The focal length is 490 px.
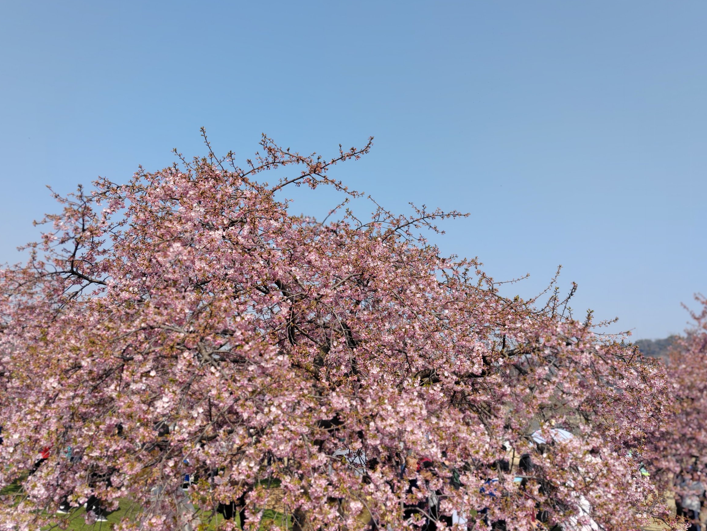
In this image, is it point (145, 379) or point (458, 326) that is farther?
point (458, 326)

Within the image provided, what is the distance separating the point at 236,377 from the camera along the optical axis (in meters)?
4.55

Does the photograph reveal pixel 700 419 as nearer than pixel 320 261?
No

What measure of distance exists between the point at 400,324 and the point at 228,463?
2.86m

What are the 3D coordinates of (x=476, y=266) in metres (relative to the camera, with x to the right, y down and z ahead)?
(2.03, 0.01, 8.17)

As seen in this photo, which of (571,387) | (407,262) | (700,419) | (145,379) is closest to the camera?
(145,379)

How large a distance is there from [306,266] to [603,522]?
455 centimetres

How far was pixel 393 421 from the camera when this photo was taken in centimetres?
481

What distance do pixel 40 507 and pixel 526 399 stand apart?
537cm

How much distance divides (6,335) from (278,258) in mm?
7650

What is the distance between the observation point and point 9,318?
11154 millimetres

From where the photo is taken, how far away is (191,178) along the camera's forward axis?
709 cm

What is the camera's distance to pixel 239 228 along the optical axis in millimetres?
6549

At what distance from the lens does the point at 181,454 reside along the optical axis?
4851 mm

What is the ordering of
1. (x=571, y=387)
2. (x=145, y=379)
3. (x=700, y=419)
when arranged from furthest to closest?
(x=700, y=419) → (x=571, y=387) → (x=145, y=379)

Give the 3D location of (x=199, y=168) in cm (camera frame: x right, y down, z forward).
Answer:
(-228, -144, 715)

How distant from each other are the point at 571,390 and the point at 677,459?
9.42 meters

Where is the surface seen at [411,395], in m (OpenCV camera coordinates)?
(0.61, 1.36, 5.21)

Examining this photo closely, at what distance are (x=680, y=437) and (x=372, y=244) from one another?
10.7 m

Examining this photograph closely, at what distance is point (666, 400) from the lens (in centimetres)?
701

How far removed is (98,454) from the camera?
4.43m

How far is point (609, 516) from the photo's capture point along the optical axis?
5.35m
